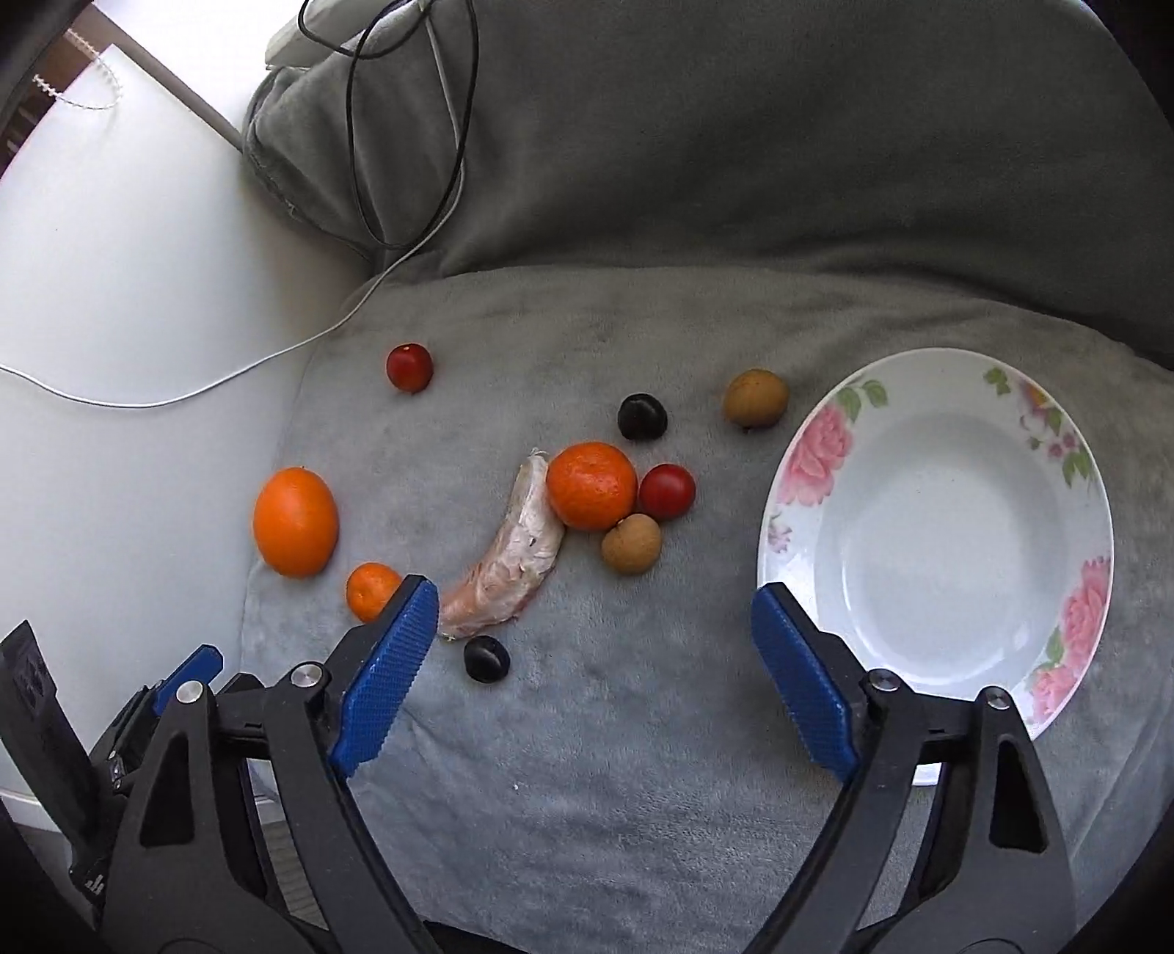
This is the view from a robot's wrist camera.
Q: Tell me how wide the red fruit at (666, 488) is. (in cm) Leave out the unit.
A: 2.4
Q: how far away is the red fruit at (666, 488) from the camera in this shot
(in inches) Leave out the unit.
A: 7.5
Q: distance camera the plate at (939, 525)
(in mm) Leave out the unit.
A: 153
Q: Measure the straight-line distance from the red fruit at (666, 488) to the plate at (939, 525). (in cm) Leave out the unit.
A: 12.7
